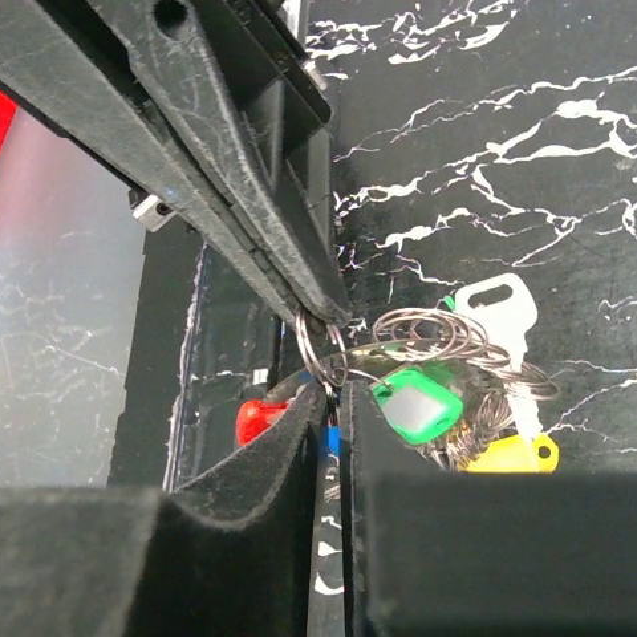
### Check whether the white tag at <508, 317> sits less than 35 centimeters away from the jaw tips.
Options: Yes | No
Yes

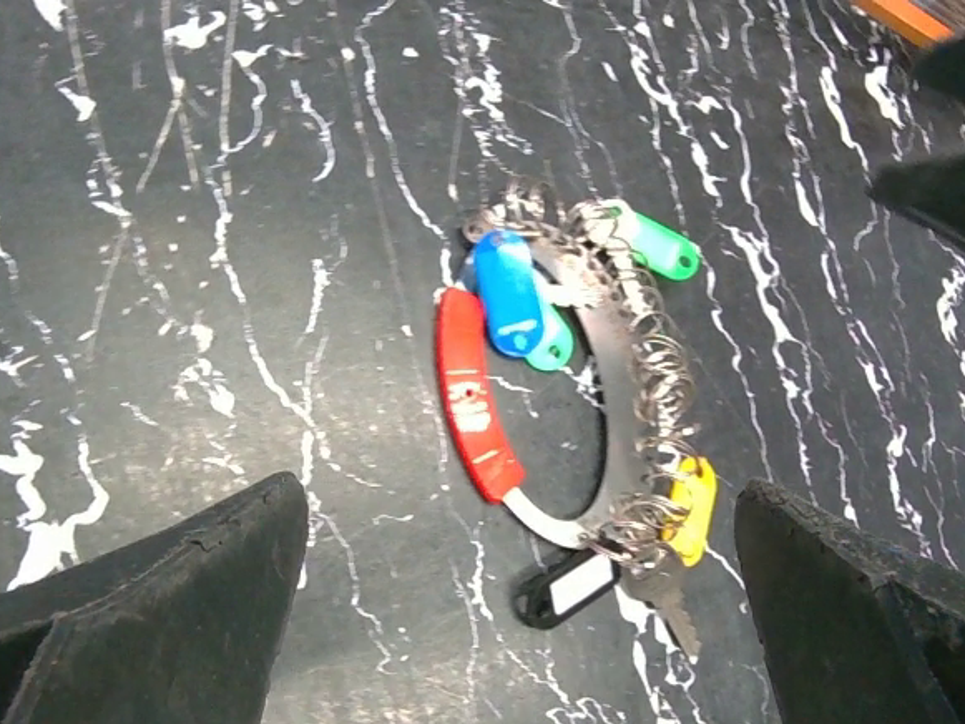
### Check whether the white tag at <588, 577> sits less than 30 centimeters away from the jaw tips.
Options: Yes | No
Yes

